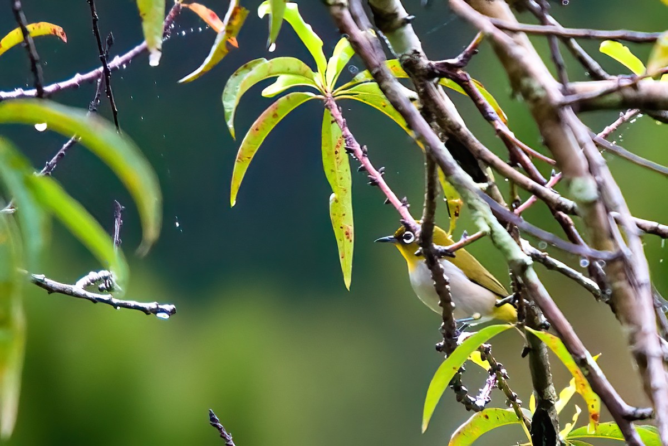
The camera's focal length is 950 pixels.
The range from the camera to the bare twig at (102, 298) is 51.7 cm.
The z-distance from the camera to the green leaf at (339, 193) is 50.2 cm.
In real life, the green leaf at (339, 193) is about 9.7 cm long.
